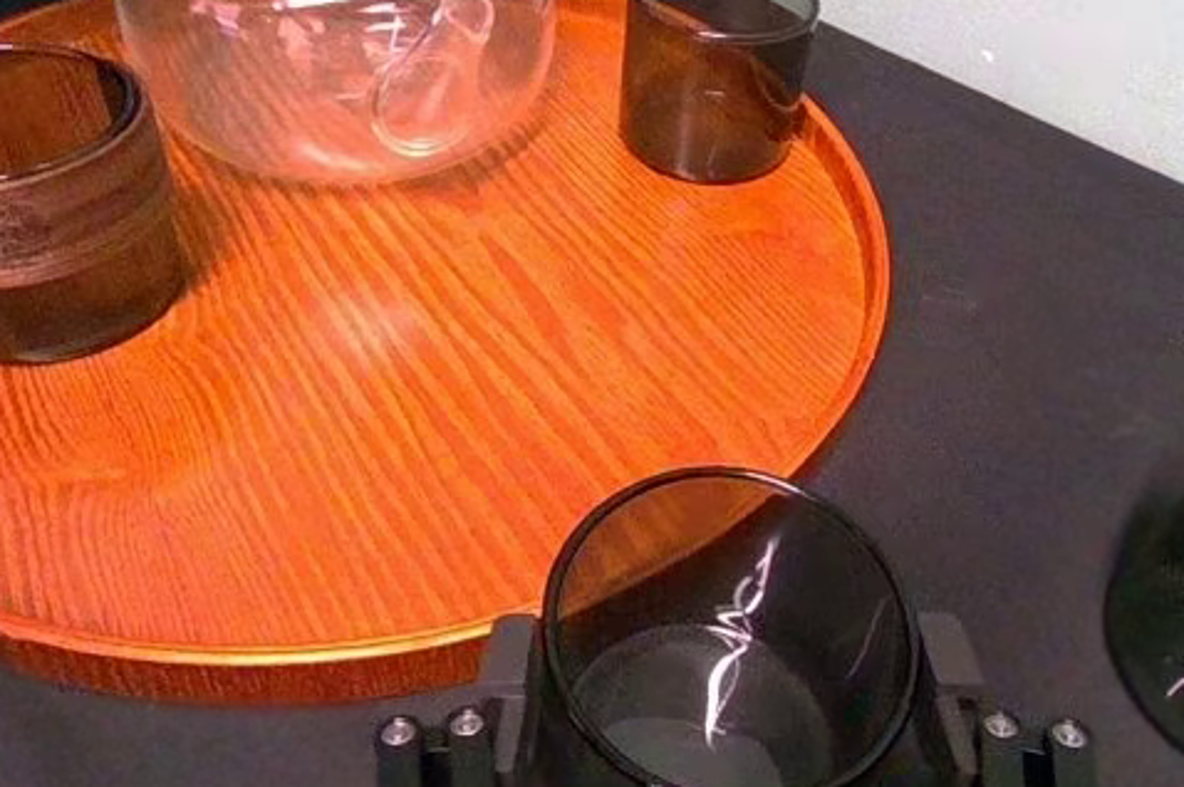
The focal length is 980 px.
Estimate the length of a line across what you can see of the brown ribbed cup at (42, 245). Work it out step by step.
True size ≈ 8.7 cm
Endpoints: (42, 45), (42, 362)
Size in the image = 362 - 45 = 317 px
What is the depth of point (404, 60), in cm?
29.2
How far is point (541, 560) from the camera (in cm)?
23.3
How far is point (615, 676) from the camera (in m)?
0.20
